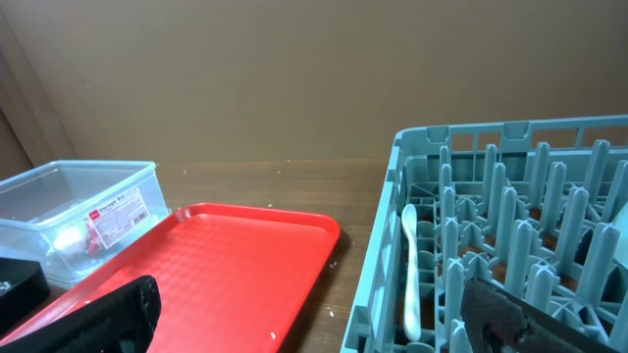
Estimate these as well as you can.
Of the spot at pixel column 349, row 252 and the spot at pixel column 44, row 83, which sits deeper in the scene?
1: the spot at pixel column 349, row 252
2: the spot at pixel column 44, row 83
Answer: 2
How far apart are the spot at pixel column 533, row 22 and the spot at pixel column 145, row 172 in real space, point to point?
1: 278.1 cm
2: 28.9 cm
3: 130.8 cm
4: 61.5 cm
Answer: 4
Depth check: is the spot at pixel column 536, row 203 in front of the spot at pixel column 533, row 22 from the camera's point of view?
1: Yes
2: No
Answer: 1
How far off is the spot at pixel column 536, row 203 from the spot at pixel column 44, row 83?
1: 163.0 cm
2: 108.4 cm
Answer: 2
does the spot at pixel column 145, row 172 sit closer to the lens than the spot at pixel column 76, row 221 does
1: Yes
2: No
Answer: 2
